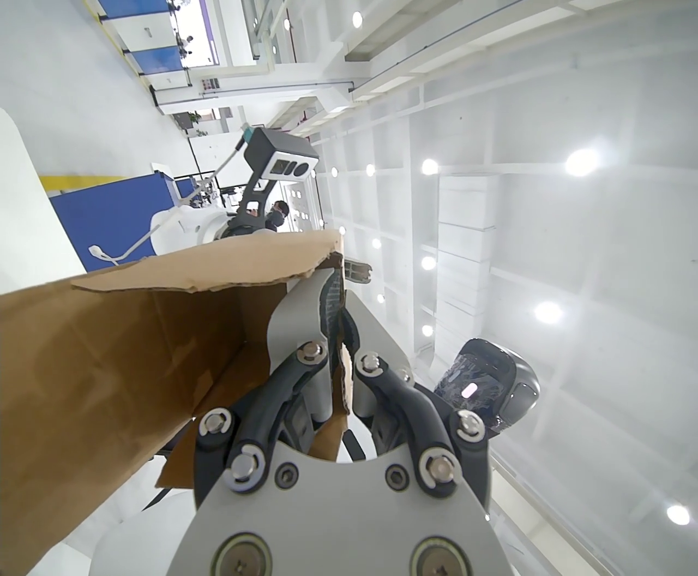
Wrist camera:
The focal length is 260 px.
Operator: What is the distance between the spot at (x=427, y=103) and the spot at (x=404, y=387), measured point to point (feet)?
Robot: 16.9
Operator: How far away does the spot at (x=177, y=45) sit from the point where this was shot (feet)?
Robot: 14.0
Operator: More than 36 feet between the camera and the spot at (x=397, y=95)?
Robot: no
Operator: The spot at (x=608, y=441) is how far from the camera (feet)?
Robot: 9.4
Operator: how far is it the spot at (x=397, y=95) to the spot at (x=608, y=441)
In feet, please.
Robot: 19.7
